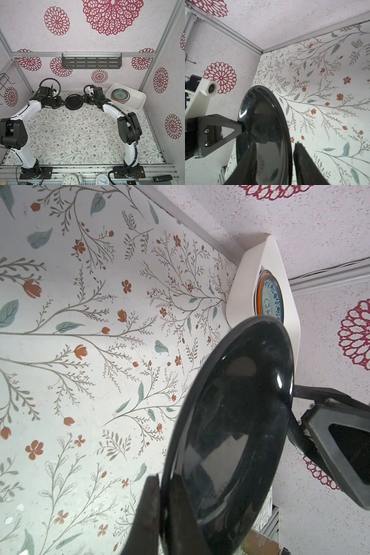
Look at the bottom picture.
### Checking: how far is the spot at (x=118, y=245) from my camera right now in mm? Roughly is fine. Answer in JSON.
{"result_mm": 266}

### what is distance of the teal patterned plate at (x=272, y=295) to the camera
I need it in mm. Roughly is fine. Answer in JSON.
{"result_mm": 563}

### From where the camera stands, is the spot at (x=320, y=338) or the spot at (x=178, y=359) closer? Answer in JSON.
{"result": "spot at (x=178, y=359)"}

